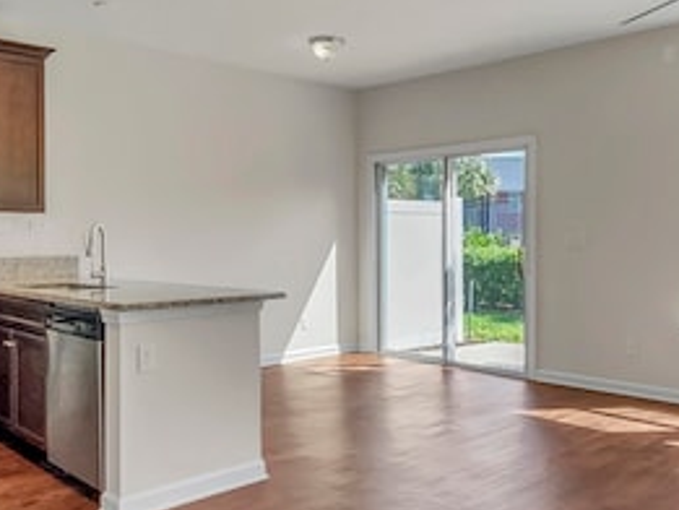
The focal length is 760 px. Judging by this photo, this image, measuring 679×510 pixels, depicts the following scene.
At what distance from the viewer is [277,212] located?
7471mm

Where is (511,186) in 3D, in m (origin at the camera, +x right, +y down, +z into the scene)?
(1.56, -0.61, 6.99)

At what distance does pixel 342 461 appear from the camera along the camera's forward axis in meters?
4.24

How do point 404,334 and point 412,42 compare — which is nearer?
point 412,42

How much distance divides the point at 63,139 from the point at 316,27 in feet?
6.85

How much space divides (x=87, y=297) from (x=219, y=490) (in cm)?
115

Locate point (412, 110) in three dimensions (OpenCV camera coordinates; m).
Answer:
(0.73, -1.42, 7.75)

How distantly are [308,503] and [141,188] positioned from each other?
3627 millimetres

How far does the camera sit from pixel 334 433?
191 inches

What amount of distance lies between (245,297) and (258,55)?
355cm

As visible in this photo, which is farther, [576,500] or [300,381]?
[300,381]

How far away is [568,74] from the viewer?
6453mm

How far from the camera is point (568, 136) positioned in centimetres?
644

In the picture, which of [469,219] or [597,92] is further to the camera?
[469,219]

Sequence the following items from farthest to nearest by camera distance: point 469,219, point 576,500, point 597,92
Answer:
point 469,219 → point 597,92 → point 576,500

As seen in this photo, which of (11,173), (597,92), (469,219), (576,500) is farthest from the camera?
(469,219)

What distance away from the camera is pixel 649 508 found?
11.4ft

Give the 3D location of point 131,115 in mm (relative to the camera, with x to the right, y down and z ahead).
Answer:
(-1698, -1119, 6302)

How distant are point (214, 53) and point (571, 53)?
9.79 ft

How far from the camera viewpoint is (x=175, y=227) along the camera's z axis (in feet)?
21.8

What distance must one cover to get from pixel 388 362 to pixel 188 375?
416 cm

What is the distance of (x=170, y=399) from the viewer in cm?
354

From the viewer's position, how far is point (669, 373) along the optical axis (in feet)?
19.0
